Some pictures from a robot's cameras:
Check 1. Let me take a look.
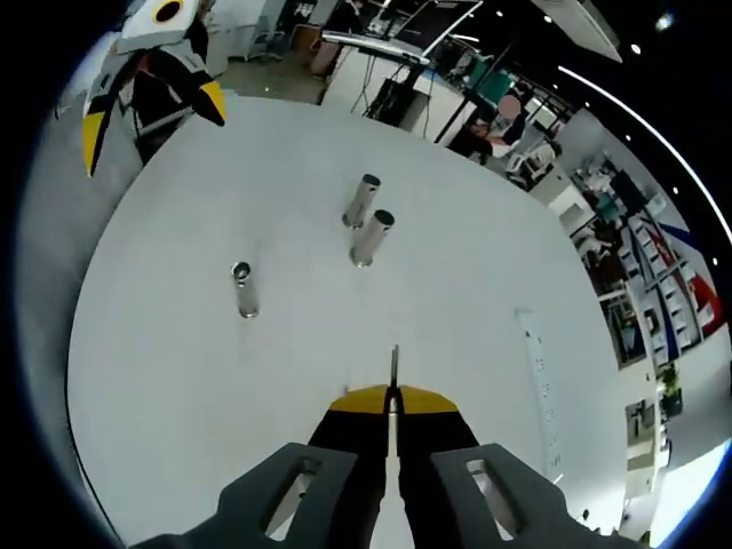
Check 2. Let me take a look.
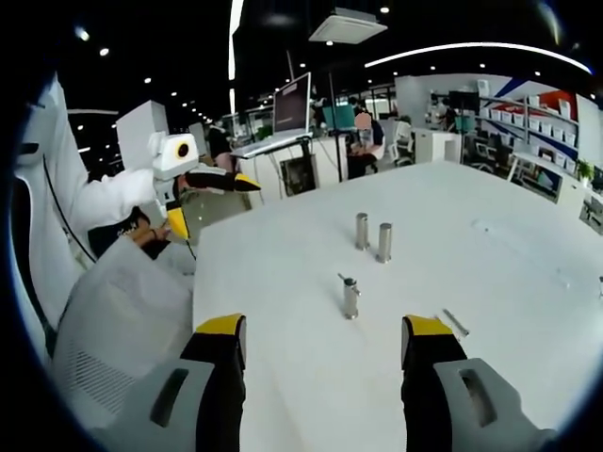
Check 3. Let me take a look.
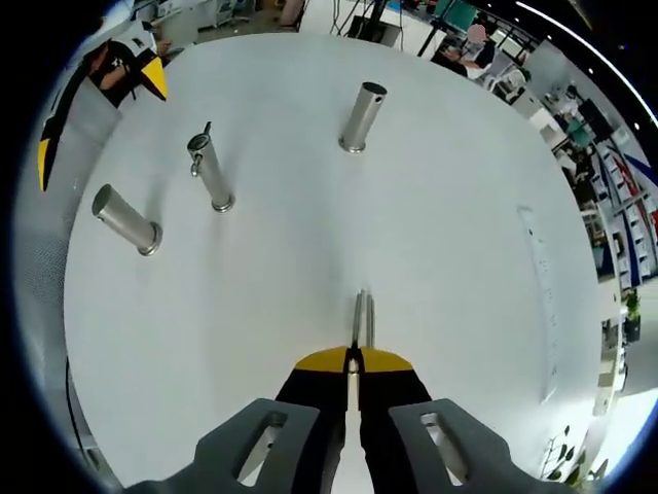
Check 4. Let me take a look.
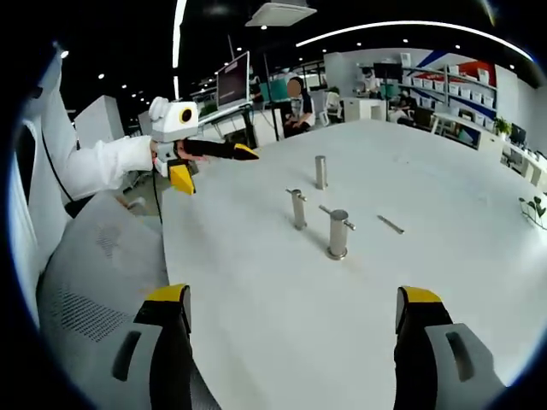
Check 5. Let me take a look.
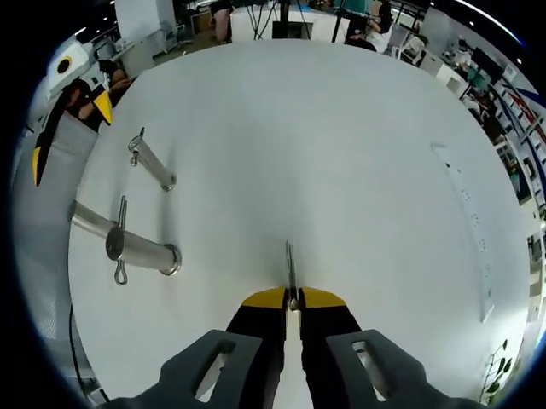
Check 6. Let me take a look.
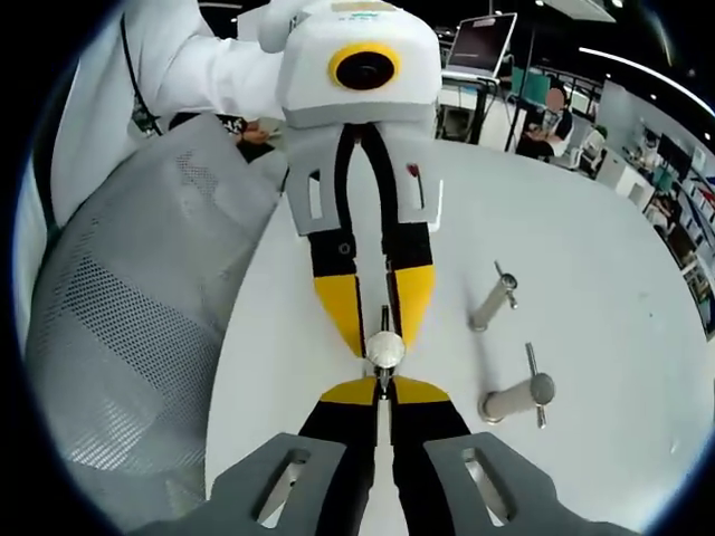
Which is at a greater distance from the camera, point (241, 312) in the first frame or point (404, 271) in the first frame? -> point (404, 271) in the first frame
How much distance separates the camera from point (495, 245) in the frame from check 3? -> 19.5 cm
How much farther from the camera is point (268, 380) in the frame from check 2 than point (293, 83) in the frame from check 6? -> 9.4 cm
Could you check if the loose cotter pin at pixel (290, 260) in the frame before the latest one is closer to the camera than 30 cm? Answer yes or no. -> yes
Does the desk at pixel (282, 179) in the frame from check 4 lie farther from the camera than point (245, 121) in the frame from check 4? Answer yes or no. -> no
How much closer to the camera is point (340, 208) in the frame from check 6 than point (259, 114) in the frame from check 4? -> 183.6 cm
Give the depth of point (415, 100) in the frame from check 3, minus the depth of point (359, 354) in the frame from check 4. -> 13.4 cm
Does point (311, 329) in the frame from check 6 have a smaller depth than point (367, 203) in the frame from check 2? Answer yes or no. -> yes
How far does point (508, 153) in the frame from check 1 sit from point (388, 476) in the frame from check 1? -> 273.3 cm
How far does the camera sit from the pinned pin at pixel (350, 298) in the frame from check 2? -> 20.9 cm
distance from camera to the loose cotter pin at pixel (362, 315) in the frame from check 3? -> 14.1 cm
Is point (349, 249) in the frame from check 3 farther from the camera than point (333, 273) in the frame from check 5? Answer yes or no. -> yes
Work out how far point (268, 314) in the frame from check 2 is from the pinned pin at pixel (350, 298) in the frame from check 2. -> 12.0 cm
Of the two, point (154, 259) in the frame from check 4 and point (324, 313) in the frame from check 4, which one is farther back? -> point (154, 259) in the frame from check 4
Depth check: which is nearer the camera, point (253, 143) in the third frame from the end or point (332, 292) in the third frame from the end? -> point (332, 292) in the third frame from the end
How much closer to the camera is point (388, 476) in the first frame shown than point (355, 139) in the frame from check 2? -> 231.9 cm
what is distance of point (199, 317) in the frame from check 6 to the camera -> 19.0 cm
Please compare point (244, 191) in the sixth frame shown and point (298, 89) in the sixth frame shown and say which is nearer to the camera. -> point (298, 89) in the sixth frame shown
